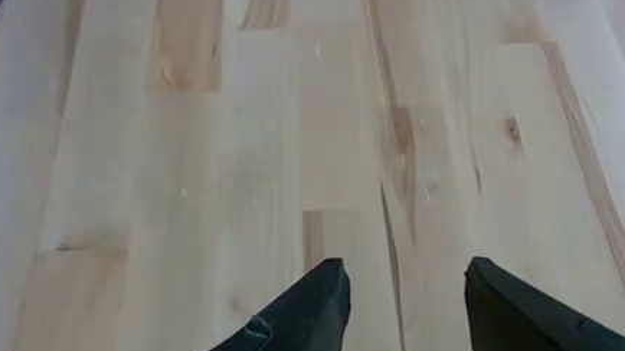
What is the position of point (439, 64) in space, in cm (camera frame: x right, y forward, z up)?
(8.1, 29.4, 7.1)

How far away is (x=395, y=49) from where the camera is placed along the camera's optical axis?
0.986 feet

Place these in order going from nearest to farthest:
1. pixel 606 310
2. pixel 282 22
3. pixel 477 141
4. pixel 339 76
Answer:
pixel 606 310 < pixel 477 141 < pixel 339 76 < pixel 282 22

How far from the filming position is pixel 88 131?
27.7cm

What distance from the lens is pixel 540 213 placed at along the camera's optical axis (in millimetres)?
245

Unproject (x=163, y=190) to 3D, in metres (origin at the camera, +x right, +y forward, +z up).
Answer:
(-0.078, 0.259, -0.008)

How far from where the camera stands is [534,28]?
1.006 ft

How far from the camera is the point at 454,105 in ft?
0.916

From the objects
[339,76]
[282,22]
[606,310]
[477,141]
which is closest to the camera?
[606,310]

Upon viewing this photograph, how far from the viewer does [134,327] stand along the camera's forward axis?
226mm

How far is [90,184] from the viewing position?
262 mm

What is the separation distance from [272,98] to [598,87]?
0.206 m

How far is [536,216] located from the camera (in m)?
0.244

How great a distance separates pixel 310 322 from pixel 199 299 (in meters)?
0.172

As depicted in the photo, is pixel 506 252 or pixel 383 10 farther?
pixel 383 10

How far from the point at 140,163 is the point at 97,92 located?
5.6 cm

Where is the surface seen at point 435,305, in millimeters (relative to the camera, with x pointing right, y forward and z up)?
(61, 224, -64)

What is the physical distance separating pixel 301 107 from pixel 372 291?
0.381 ft

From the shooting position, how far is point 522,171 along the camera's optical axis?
257mm

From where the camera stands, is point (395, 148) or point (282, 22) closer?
point (395, 148)

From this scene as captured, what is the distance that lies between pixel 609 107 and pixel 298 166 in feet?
0.648

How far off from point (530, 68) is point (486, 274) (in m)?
0.243
